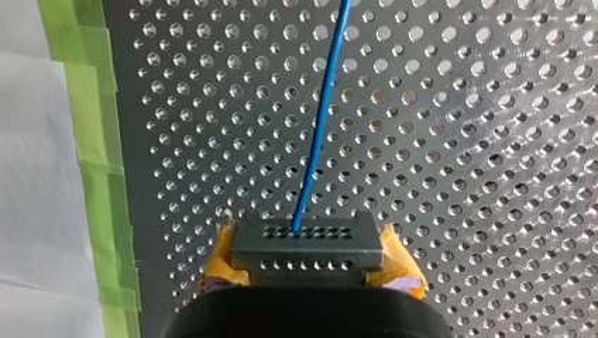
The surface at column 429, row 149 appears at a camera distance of 293 millimetres.
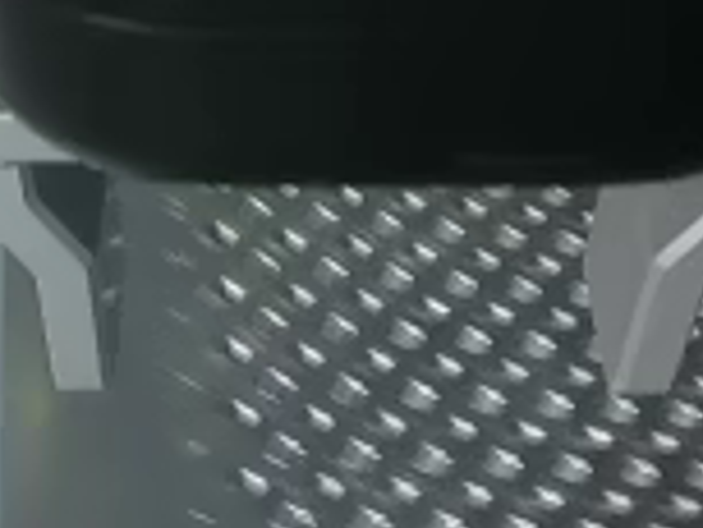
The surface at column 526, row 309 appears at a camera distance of 409 millimetres.
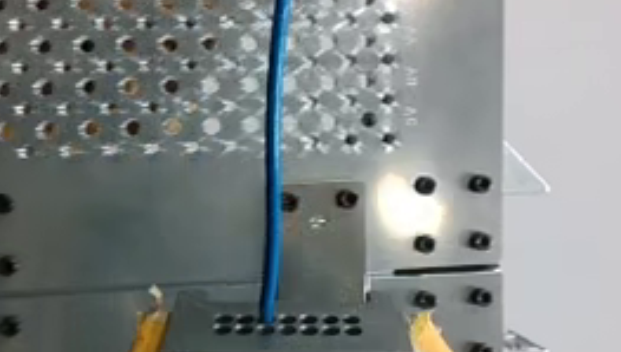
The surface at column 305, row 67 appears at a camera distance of 364 millimetres.
